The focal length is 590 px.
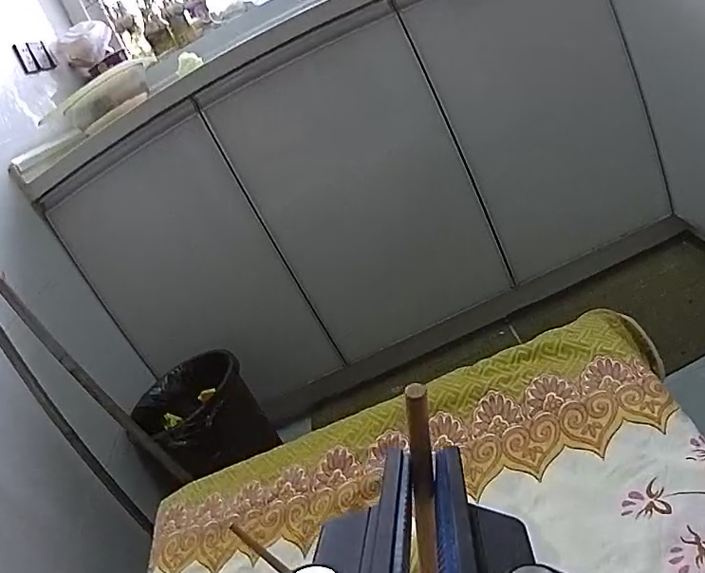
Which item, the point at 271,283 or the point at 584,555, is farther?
the point at 271,283

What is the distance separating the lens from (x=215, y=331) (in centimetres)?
122.6

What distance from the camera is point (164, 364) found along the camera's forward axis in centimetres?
125.2

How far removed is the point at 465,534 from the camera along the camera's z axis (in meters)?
0.088

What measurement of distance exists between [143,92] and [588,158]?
0.996 metres

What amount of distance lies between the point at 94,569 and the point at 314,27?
0.983 meters

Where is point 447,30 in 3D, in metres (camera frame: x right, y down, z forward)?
(0.163, -0.475, 0.999)

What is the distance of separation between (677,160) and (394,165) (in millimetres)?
578

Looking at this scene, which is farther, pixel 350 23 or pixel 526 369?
pixel 350 23

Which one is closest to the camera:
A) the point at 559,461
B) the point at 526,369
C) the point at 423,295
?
the point at 559,461

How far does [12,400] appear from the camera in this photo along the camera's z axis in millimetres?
807

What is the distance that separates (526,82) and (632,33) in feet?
0.784

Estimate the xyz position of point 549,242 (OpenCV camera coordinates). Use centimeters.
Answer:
(41.4, -9.7, 118.5)

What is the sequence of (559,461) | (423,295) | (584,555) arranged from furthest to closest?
(423,295) → (559,461) → (584,555)

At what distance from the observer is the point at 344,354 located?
4.158ft

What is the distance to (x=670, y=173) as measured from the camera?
1.100m

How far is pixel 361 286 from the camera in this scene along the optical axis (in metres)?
1.203

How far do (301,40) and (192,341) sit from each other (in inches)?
25.90

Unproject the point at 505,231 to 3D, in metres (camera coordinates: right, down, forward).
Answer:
(0.311, -0.114, 1.170)

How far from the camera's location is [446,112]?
1.063m

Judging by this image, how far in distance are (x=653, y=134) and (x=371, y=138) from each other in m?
0.593

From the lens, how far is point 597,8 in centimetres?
97.6

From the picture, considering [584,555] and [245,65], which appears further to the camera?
[245,65]
